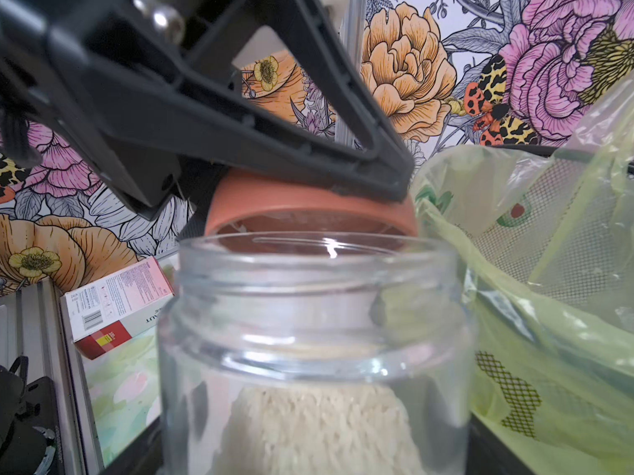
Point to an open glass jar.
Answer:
(311, 328)

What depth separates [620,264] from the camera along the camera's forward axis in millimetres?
249

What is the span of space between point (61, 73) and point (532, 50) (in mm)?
582

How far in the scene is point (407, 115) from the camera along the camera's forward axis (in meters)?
0.630

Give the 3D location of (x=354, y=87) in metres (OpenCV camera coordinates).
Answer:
(0.010, -0.038, 0.080)

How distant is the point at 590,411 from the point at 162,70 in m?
0.190

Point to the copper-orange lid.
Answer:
(311,206)

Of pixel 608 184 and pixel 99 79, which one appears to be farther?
pixel 608 184

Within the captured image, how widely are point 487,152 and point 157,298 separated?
0.441 meters

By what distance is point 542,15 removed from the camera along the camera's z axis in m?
0.415

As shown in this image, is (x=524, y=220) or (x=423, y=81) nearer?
(x=524, y=220)

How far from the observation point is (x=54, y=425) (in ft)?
1.012

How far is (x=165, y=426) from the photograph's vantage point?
0.210ft

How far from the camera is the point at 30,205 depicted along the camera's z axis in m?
0.428

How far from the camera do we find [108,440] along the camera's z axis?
1.010ft

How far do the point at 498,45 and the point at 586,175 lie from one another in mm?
330

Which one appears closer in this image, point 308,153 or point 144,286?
point 308,153

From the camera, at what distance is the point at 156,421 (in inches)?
3.10

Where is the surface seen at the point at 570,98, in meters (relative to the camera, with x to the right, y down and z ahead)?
(0.371, -0.188, 0.423)
